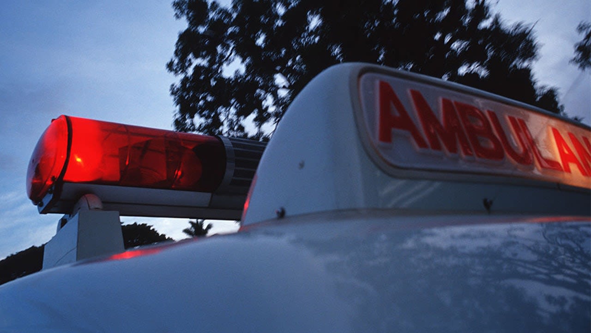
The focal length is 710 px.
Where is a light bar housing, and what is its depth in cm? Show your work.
Position in the image: (140, 170)
Endpoints: (30, 163), (251, 176)
Apparent size = sqrt((251 - 30)**2 + (176 - 163)**2) = 221 px
Actual size ~ 48.0 cm
Depth = focal length * actual size / apparent size = 710 * 48.0 / 221 = 154.2 cm
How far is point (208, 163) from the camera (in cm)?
164.3
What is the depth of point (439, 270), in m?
0.764
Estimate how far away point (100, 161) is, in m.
1.465
